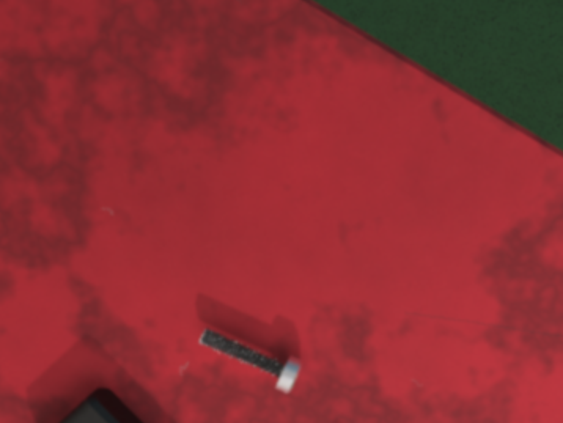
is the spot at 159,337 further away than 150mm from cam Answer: Yes
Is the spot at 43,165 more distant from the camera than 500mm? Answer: No
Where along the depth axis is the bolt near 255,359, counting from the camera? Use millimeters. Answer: I'd estimate 210mm.
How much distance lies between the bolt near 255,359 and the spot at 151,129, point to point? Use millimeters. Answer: 79mm
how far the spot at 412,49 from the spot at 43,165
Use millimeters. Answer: Best guess: 868mm.
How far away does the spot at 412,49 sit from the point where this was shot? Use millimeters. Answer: It's about 1012mm away.
